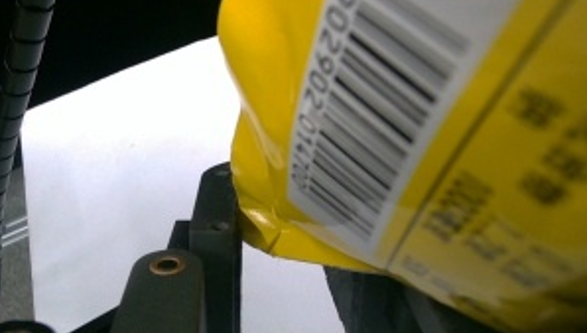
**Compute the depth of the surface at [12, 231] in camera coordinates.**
1142 mm

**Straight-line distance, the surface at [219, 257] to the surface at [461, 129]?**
49 mm

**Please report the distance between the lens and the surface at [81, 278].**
242 mm

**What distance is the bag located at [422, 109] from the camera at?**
49 mm

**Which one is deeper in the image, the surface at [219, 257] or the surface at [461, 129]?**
The surface at [219, 257]

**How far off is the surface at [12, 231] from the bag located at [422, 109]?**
1380 mm

